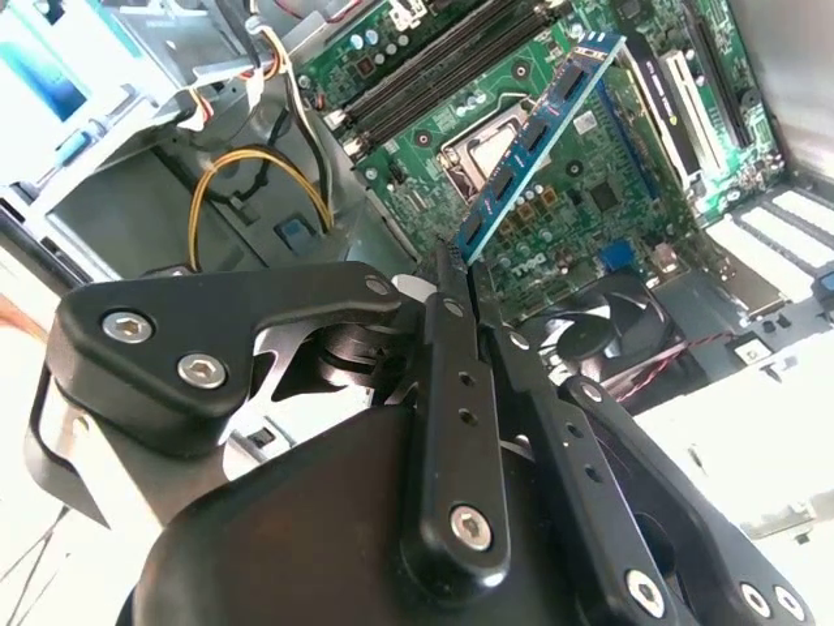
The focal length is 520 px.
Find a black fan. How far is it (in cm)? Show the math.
Location: (620, 331)
Endpoints: (562, 360), (659, 302)
Span in pixels = √((659 - 562)² + (360 - 302)²) = 113 px
Physical span ≈ 6.4 cm
Depth = focal length × physical span / span in pixels = 520 × 6.4 / 113 = 29.5 cm
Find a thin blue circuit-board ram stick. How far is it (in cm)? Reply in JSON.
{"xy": [589, 59], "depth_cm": 15.1}
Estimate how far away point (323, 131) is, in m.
0.350
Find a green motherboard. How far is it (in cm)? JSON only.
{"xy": [606, 194], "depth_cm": 36.0}
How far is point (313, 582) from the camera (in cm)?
5.9
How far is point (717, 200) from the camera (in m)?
0.362
